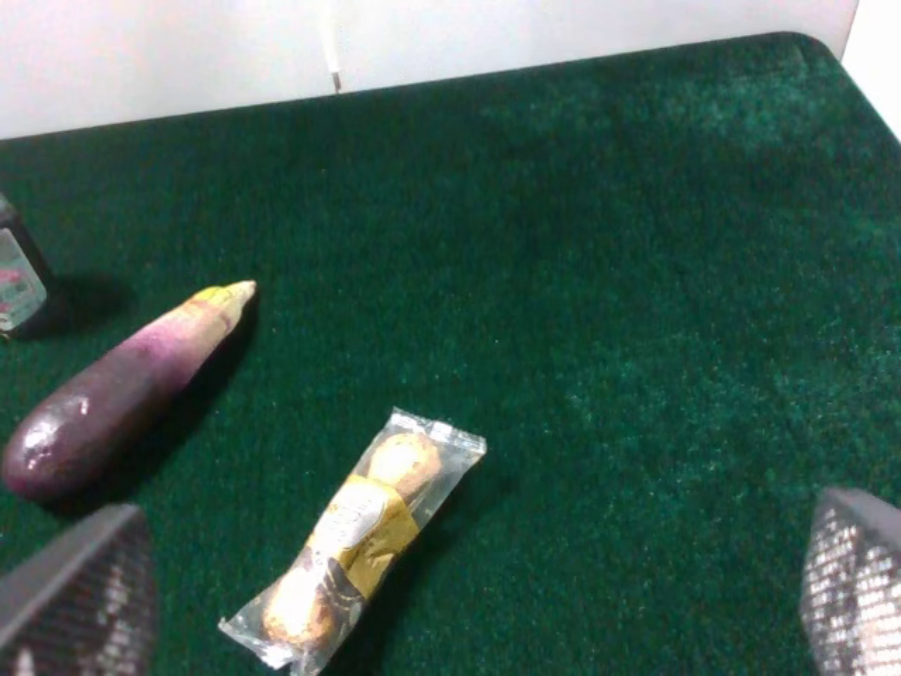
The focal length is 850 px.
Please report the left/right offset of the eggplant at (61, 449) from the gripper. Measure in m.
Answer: Best guess: 0.194 m to the left.
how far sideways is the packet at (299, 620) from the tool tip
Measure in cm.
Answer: For the packet at (299, 620): 6.6 cm to the left.
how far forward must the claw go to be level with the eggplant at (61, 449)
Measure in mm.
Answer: That'd be 271 mm.
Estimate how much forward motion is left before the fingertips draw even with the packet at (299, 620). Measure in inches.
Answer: 7.4 in ahead.
